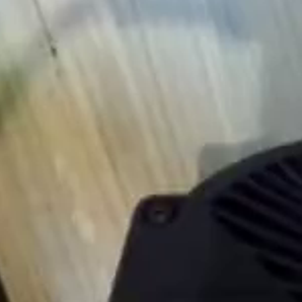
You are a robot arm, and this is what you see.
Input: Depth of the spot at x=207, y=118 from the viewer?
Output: About 21.0 centimeters
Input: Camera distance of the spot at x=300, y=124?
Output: About 20.2 centimeters
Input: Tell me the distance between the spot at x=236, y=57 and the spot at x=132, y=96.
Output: About 3.1 centimeters
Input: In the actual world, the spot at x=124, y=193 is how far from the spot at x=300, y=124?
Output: About 5.5 centimeters
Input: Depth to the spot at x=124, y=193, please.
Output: About 22.2 centimeters
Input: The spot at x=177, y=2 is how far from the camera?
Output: About 20.4 centimeters
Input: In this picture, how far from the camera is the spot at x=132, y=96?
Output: About 21.4 centimeters
